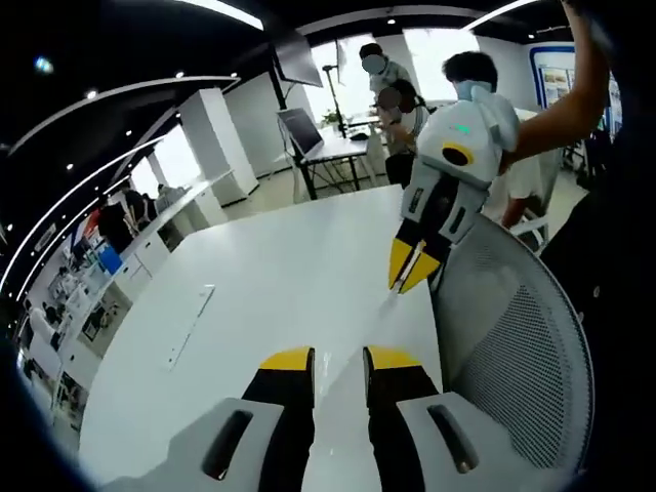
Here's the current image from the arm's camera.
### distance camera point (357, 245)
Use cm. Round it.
54 cm

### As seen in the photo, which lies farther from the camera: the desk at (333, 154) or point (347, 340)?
the desk at (333, 154)

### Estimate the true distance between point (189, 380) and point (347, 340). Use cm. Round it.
38 cm

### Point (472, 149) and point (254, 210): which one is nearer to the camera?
point (472, 149)

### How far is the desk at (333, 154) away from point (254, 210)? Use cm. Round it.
290 cm

